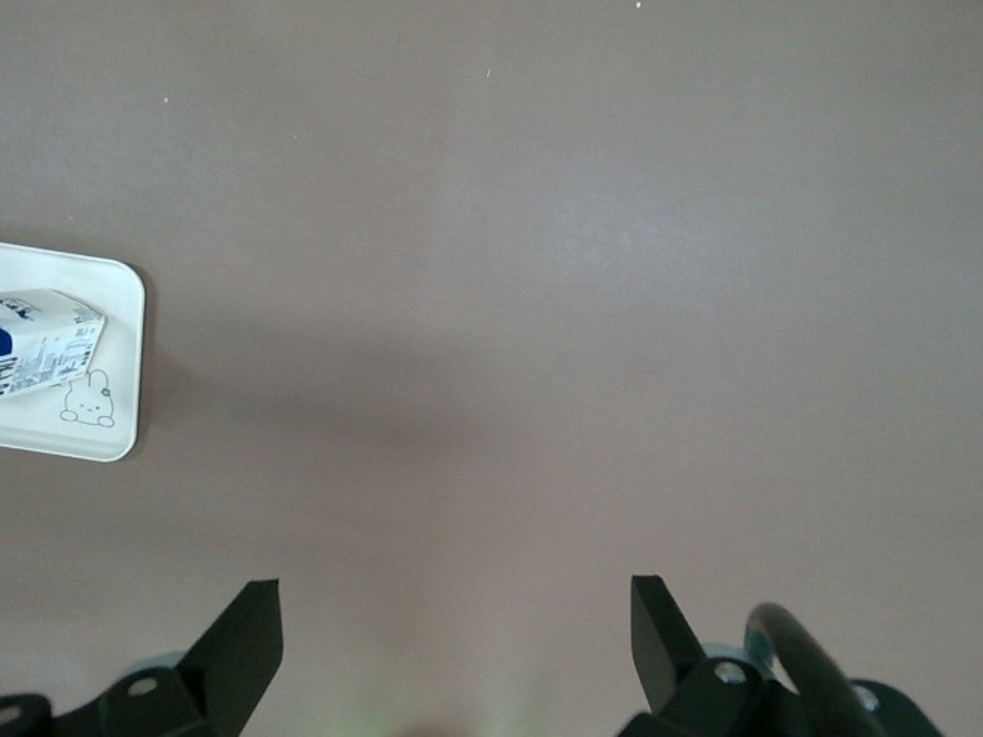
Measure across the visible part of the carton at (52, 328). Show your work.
Physical size ≈ 9.6 cm
Opposite edges: (52, 290), (52, 384)
Size in pixels = 384 − 290 = 94 px
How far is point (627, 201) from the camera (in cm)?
59.8
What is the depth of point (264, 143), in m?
0.597
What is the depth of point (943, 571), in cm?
65.2
